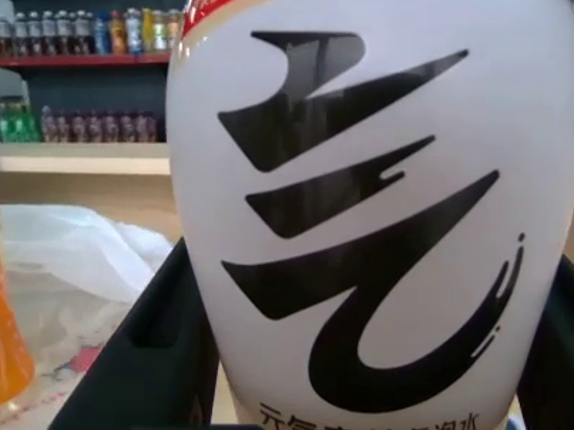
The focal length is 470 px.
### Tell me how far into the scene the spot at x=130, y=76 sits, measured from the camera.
82.7 in

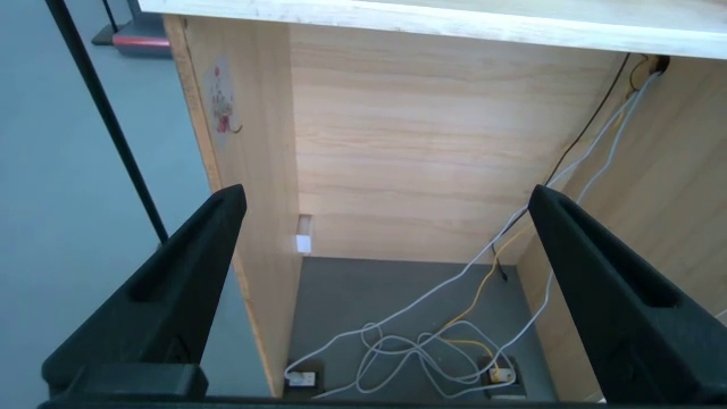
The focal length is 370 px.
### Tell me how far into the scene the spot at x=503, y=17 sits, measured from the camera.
11.1 in

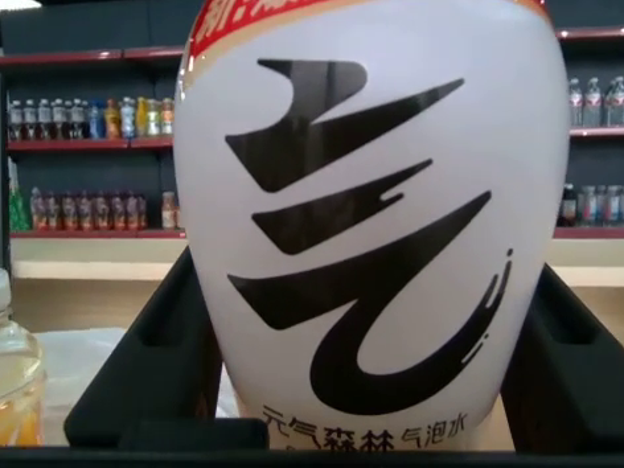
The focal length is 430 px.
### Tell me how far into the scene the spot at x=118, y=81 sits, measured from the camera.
75.0 in

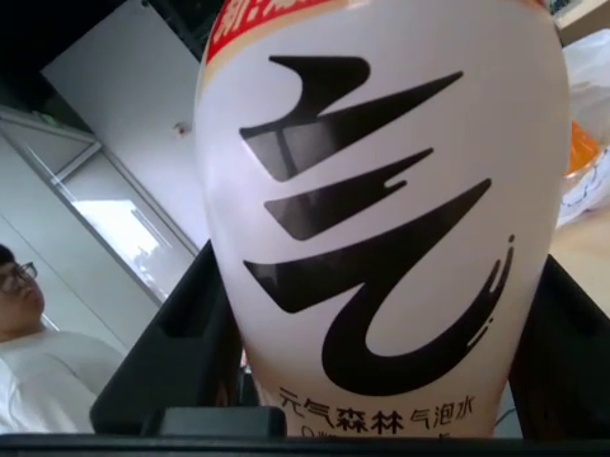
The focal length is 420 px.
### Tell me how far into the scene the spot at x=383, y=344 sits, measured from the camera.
2.8 in

